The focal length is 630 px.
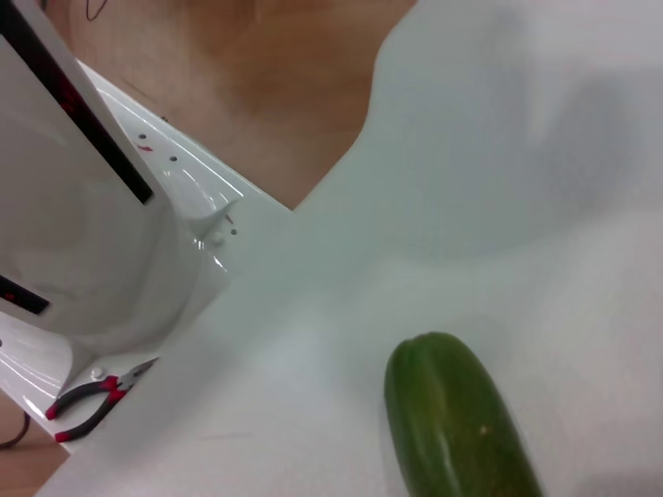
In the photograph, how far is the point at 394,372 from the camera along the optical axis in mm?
227

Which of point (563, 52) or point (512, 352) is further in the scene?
point (563, 52)

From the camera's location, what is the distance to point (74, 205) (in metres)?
0.578

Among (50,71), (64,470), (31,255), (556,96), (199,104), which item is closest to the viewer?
(64,470)

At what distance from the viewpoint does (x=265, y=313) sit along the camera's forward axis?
26.5 centimetres

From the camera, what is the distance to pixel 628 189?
0.283 metres

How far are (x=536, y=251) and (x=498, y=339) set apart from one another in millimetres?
43

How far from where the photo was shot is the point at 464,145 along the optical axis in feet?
0.952

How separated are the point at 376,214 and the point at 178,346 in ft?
0.334

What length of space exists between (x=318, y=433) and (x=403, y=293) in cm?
6.8

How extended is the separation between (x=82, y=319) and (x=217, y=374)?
18.54 inches

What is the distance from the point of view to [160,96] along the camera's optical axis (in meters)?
1.148

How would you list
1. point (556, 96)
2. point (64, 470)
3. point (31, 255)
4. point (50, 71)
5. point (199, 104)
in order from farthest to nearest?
point (199, 104), point (31, 255), point (50, 71), point (556, 96), point (64, 470)

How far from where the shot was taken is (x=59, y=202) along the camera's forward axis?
0.563m

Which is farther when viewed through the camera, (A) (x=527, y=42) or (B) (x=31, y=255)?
(B) (x=31, y=255)

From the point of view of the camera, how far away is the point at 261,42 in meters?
1.182

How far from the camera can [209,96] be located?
1148mm

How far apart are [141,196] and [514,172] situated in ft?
1.477

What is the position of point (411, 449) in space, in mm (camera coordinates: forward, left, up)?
(210, -24, -66)

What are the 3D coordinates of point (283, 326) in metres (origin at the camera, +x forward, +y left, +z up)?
(0.264, 0.023, -0.032)

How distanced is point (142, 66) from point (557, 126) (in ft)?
3.374

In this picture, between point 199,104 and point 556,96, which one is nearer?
point 556,96

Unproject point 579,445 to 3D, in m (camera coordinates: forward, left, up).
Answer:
(0.249, -0.095, -0.077)
